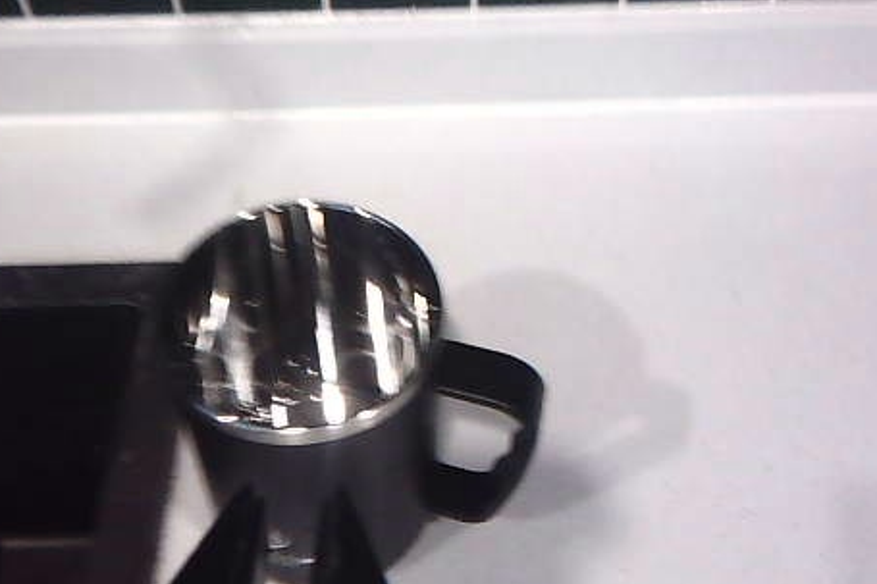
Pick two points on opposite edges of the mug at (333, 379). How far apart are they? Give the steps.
Real span: about 12.4 cm
Endpoints: (220, 229), (435, 513)
Apparent span = sqrt((435 - 220)^2 + (513 - 229)^2) = 356 px
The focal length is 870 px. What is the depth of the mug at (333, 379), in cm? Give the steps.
Distance = focal length * real span / apparent span = 870 * 12.4 / 356 = 30.3 cm
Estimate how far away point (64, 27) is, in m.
0.46
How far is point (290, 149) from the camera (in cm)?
46.7
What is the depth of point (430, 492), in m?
0.30
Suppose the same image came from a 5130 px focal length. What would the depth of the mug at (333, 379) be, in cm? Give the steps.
Distance = focal length * real span / apparent span = 5130 * 12.4 / 356 = 178.7 cm
